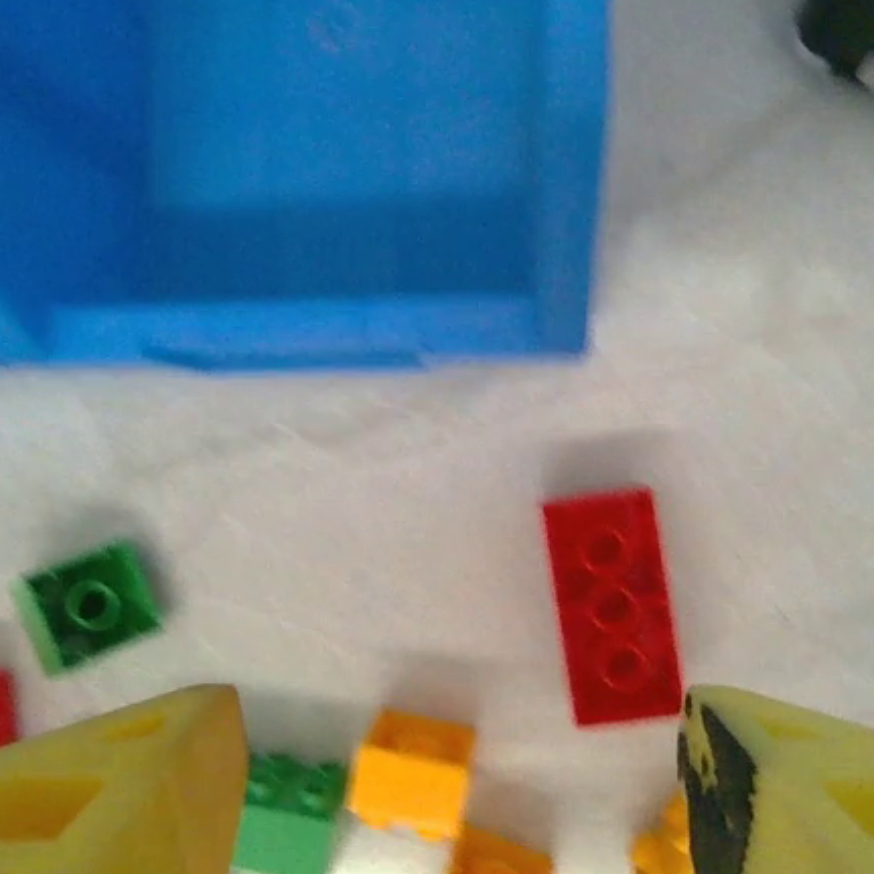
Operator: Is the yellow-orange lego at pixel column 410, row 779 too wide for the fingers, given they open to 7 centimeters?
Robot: Nope
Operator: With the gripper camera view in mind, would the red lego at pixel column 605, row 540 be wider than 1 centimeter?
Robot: Yep
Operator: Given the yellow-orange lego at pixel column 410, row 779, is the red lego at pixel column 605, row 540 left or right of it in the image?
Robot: Right
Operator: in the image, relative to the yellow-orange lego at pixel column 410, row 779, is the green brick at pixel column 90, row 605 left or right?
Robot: Left
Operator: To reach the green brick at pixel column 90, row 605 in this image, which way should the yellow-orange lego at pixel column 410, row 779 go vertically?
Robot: Up
